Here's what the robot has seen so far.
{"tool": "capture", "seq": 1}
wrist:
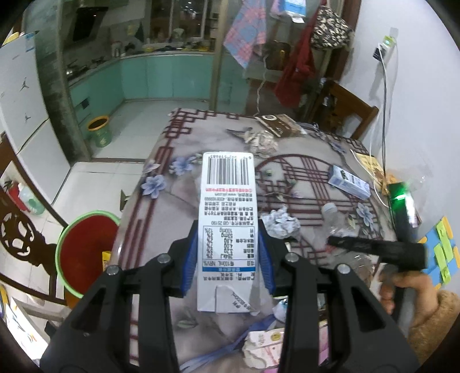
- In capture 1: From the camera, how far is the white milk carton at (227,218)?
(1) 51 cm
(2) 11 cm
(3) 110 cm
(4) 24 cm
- (2)
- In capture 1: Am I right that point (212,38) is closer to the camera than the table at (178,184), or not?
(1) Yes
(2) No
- (2)
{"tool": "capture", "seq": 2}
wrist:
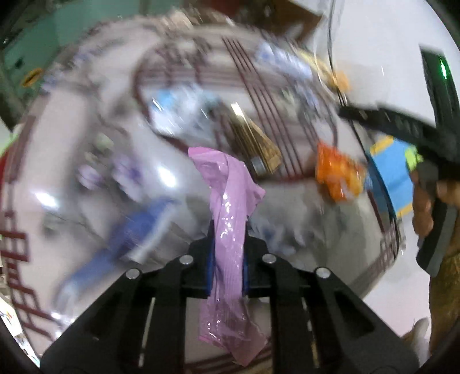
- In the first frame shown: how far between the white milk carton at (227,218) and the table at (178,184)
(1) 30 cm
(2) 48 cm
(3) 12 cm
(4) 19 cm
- (1)
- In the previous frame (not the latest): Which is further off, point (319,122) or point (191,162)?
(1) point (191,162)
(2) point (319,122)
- (2)
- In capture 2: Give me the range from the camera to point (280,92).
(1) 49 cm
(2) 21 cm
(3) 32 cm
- (3)
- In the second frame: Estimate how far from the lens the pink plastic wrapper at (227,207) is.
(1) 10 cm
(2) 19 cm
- (1)
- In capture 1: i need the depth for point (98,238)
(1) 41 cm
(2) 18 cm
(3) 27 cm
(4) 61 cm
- (1)
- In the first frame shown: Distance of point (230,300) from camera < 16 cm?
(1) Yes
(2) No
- (1)
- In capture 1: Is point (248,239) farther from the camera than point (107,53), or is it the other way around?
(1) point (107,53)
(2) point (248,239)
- (1)
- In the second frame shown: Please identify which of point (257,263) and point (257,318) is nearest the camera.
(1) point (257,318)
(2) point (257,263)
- (2)
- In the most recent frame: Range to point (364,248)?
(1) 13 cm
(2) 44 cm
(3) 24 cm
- (3)
